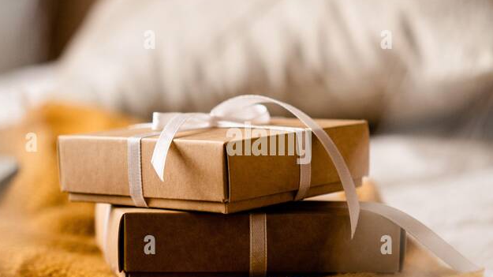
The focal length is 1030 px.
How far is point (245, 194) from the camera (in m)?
0.492
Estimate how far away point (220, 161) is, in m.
0.478
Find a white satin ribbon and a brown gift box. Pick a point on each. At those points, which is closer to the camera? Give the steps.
White satin ribbon: at (259, 115), depth ≈ 55.9 cm
Brown gift box: at (207, 167), depth ≈ 48.4 cm
Depths: 48.4 < 55.9
Closer: brown gift box
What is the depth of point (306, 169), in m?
0.523
